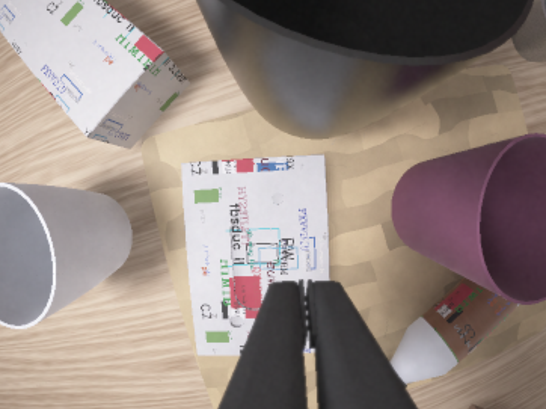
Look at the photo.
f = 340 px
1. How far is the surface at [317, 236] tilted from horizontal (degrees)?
Approx. 0°.
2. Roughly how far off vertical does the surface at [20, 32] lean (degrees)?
Approx. 90°.
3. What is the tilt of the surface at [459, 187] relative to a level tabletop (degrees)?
Approx. 89°.
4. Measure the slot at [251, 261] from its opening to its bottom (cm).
Approx. 0.5 cm.
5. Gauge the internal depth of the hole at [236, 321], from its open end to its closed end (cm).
Approx. 0.5 cm.
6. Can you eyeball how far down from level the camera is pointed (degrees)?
Approx. 88°.
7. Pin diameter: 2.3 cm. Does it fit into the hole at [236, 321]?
No.
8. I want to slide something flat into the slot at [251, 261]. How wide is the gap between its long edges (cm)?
Approx. 3.2 cm.
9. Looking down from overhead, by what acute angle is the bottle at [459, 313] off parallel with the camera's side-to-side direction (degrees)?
Approx. 39°.
